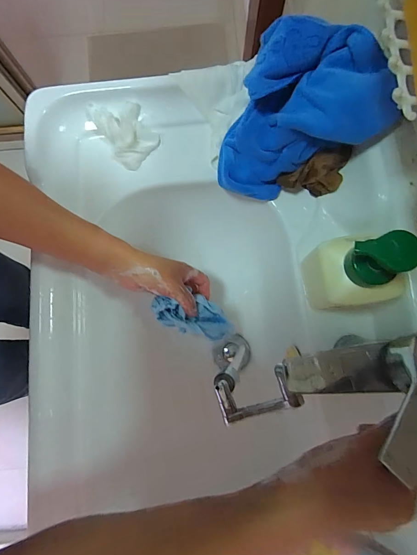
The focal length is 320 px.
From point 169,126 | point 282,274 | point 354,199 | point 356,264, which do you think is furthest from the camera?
point 282,274

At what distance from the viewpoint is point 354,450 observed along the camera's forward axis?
0.782ft

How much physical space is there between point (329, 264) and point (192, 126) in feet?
0.94

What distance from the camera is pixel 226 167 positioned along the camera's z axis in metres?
0.44

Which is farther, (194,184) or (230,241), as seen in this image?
(230,241)

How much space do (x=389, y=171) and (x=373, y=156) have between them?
0.03 m

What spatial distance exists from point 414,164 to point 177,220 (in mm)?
336

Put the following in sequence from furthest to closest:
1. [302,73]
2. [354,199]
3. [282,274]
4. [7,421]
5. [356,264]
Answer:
1. [7,421]
2. [282,274]
3. [354,199]
4. [302,73]
5. [356,264]

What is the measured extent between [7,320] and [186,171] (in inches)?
21.51

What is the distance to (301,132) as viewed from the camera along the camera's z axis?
36.9 centimetres

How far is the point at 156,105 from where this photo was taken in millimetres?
457

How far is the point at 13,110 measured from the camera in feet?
3.78

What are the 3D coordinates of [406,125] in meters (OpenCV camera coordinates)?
(0.232, -0.178, 0.368)

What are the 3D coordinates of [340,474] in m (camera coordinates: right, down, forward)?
(0.092, 0.137, 0.232)

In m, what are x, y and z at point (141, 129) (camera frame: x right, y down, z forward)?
(-0.100, -0.221, 0.471)

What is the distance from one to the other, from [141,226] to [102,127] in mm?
157

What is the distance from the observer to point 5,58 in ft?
3.12

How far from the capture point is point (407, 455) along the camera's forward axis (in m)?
0.23

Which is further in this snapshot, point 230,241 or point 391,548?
point 230,241

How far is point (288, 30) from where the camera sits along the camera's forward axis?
346mm

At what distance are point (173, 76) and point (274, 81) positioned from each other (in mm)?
162

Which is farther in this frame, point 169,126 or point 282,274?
point 282,274

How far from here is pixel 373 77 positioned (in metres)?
0.34
